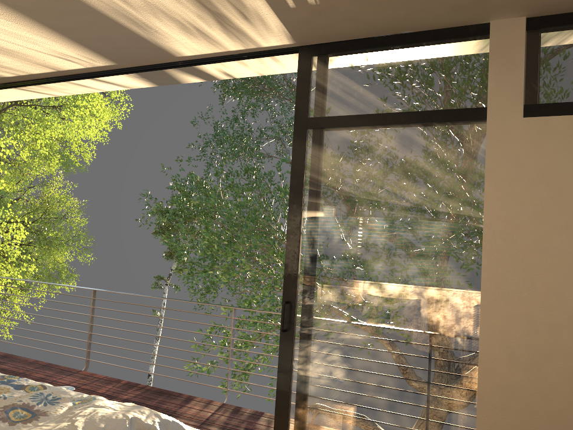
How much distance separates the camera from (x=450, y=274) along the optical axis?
254 cm

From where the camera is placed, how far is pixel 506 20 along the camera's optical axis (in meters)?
2.47

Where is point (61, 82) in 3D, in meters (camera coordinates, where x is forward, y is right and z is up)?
(4.43, -1.85, 1.09)

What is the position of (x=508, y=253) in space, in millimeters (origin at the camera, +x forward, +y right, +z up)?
(2382, 1031, -181)

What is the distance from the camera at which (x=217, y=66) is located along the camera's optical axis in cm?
370

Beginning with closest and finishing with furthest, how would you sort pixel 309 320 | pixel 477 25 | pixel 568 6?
pixel 568 6 → pixel 477 25 → pixel 309 320

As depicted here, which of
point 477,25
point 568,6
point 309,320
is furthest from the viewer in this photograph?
point 309,320

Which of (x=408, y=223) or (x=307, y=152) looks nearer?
(x=408, y=223)

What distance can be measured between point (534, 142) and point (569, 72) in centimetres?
36

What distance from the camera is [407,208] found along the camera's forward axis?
267cm

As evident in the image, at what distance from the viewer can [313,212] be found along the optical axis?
2.94m

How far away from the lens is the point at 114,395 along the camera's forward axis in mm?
4389

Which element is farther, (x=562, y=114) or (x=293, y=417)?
(x=293, y=417)

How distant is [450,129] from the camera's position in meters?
2.59

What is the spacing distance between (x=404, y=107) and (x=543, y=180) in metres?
0.79

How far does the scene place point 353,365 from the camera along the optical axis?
275cm

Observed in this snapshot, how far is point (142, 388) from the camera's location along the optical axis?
4.64 metres

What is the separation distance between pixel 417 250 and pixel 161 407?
2567 millimetres

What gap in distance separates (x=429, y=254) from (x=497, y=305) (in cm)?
40

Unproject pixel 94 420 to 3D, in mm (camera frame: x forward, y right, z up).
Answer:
(2027, -716, -767)

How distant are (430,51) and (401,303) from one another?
1313 millimetres

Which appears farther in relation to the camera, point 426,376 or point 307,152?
point 307,152

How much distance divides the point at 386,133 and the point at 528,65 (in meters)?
0.76
